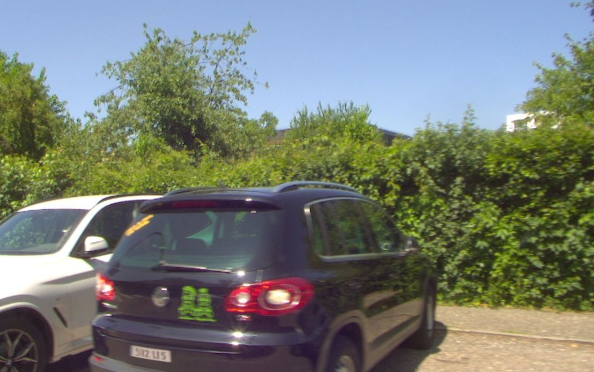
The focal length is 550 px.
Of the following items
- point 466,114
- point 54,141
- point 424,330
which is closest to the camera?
point 424,330

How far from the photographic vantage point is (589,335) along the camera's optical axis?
6.18 meters

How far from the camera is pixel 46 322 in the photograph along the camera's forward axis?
4.44 metres

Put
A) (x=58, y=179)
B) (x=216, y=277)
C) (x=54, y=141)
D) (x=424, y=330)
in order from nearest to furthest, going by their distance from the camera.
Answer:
(x=216, y=277) → (x=424, y=330) → (x=58, y=179) → (x=54, y=141)

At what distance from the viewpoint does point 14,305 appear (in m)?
4.09

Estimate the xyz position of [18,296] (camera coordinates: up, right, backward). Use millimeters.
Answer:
(-857, -2274, -4142)

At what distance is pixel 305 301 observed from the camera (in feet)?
10.2

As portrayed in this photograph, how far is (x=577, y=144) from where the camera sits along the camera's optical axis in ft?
24.6

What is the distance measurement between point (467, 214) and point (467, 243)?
41cm

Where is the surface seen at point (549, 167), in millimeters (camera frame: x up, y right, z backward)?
(198, 3167, -7481)

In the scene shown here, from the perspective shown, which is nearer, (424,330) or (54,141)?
(424,330)

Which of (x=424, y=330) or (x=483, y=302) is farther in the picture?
(x=483, y=302)

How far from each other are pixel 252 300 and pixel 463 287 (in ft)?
17.6

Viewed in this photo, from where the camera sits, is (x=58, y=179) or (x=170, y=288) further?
(x=58, y=179)

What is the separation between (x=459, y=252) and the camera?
792cm

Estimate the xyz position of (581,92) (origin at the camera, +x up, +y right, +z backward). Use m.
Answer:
(1.37, 4.39, -9.38)

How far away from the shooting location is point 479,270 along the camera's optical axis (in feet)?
25.5

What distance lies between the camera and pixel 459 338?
625cm

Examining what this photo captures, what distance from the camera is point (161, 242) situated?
3808mm

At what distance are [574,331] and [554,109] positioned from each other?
5291 mm

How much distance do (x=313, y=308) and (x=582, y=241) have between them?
532 cm

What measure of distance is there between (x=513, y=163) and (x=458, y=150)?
0.68 metres

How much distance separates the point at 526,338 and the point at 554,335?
0.31 metres
